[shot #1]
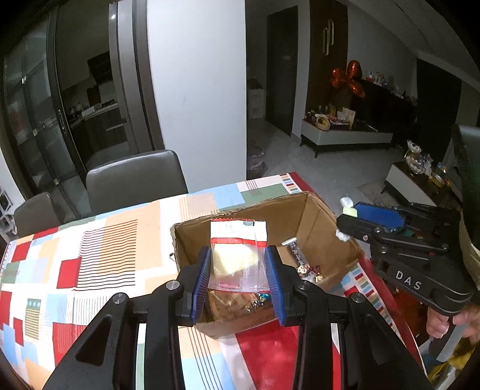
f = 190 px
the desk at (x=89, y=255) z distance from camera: 36 centimeters
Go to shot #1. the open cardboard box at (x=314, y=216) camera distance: 30 centimeters
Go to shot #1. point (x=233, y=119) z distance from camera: 118 centimeters
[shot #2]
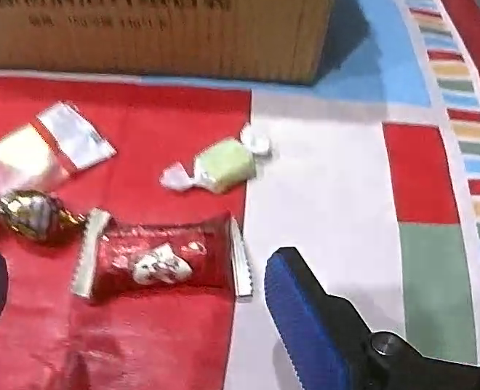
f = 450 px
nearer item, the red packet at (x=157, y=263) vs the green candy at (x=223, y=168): The red packet
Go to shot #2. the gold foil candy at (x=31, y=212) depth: 16 centimeters
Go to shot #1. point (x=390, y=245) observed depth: 9 centimeters
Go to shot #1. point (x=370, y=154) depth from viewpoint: 232 centimeters
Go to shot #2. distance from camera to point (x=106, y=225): 17 centimeters
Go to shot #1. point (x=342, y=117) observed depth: 202 centimeters
